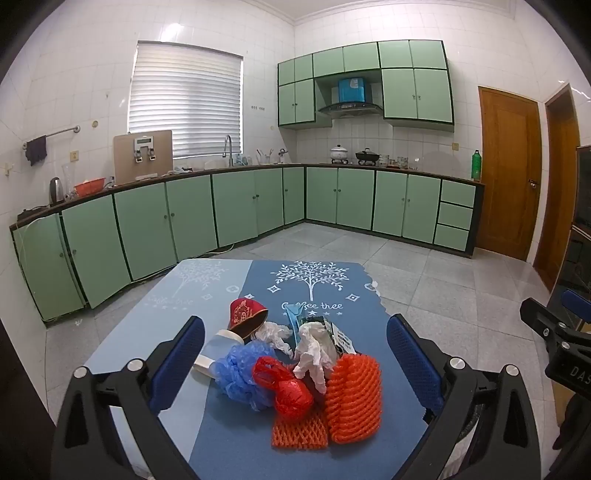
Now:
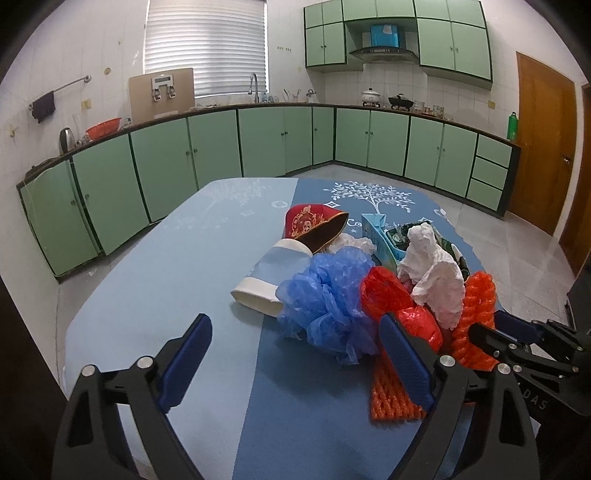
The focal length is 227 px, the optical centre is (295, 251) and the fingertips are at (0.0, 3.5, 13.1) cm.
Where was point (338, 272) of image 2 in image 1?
[240, 359]
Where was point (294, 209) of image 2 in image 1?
[235, 302]
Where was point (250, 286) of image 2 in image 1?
[200, 361]
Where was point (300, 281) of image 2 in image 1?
[219, 363]
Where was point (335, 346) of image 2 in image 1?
[243, 400]
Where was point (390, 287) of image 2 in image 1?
[272, 368]
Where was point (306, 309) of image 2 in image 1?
[224, 378]
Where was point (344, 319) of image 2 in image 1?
[244, 385]
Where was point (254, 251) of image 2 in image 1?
[209, 332]
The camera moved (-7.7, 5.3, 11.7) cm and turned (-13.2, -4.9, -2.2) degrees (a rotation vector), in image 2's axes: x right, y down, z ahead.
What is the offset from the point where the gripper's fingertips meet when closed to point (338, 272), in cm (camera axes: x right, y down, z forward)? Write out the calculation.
Match in image 1: (240, 359)
Lens distortion: too large to triangulate
Estimated depth ≈ 15.5 cm
Right of the camera = (x − centre x) × depth ÷ focal length = (338 − 295) × 15.5 ÷ 227 = 2.9 cm
Down from the camera = (y − centre y) × depth ÷ focal length = (272 − 251) × 15.5 ÷ 227 = 1.4 cm
Offset = (right, down, depth) − fingertips = (2.9, 1.4, 15.5) − (0.0, 3.5, 13.1) = (2.9, -2.1, 2.4) cm
Between the fingers? no
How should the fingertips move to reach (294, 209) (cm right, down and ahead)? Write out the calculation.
Match in image 1: (235, 302)
Lens distortion: too large to triangulate
Estimated depth ≈ 31.2 cm
Right of the camera = (x − centre x) × depth ÷ focal length = (294 − 295) × 31.2 ÷ 227 = -0.1 cm
Down from the camera = (y − centre y) × depth ÷ focal length = (209 − 251) × 31.2 ÷ 227 = -5.8 cm
Offset = (right, down, depth) − fingertips = (-0.1, -5.8, 31.2) − (0.0, 3.5, 13.1) = (-0.1, -9.3, 18.1) cm
Between the fingers? no
